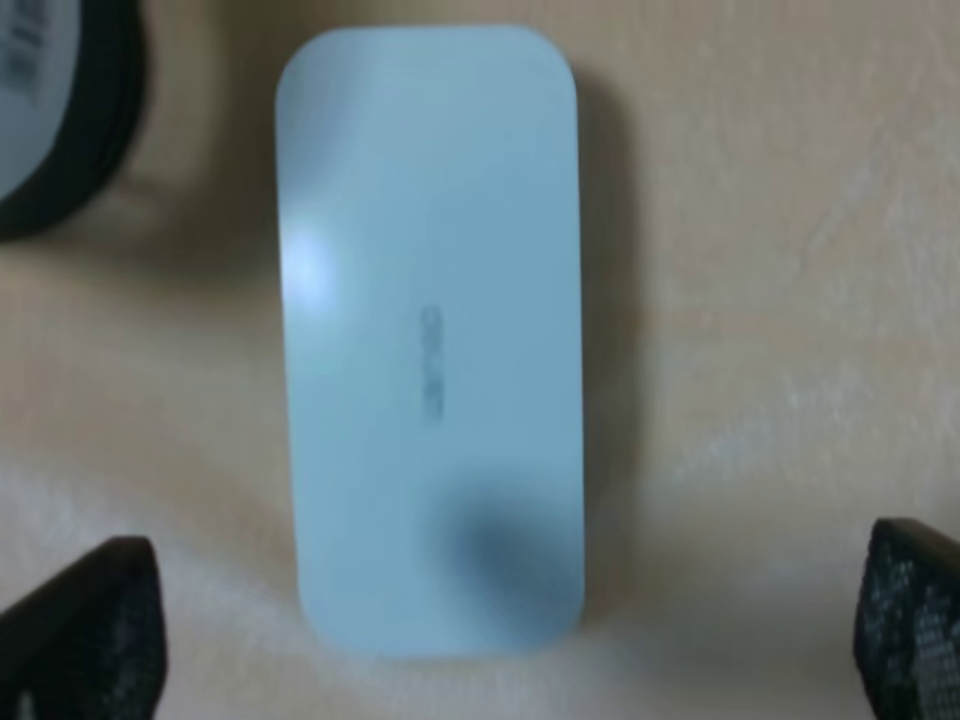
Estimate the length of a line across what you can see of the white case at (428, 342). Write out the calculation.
Actual size ≈ 6.0 cm
Edges: (285, 346), (579, 338)
Size in the image = √((579 − 285)² + (346 − 338)²) = 294 px
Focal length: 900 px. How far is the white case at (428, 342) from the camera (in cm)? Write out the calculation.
Distance = focal length × actual size ÷ size in the image = 900 × 6.0 ÷ 294 = 18.4 cm
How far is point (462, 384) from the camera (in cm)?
18.3
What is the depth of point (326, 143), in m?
0.18
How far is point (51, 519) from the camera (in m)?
0.21
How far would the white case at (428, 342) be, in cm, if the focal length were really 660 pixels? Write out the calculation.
Distance = focal length × actual size ÷ size in the image = 660 × 6.0 ÷ 294 = 13.5 cm
